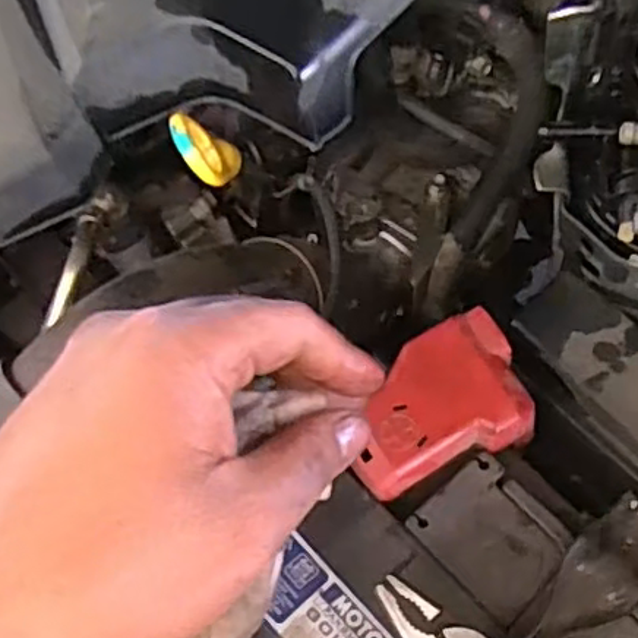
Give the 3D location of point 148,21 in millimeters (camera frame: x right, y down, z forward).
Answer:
(-68, -120, 400)

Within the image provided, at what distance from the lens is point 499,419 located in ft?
1.205

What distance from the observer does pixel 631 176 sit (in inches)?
14.84

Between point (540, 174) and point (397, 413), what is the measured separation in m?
0.146

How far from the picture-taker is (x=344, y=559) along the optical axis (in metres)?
0.366

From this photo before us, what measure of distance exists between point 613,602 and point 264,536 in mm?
198

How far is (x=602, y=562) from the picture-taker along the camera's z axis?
0.341 metres

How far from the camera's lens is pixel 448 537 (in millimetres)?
362

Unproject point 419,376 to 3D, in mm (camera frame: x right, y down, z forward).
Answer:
(47, 28, 376)

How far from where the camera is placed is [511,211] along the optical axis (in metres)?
0.532

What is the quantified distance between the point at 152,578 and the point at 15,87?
27.3 centimetres

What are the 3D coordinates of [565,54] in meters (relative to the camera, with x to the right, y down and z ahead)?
(0.116, -0.117, 0.398)

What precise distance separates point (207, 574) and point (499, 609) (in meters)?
0.188

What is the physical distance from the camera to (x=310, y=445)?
23.6 centimetres

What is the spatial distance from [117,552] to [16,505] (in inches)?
1.07

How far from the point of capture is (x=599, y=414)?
0.397m

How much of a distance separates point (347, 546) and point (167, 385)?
0.612 feet

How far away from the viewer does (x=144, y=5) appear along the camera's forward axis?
401 millimetres
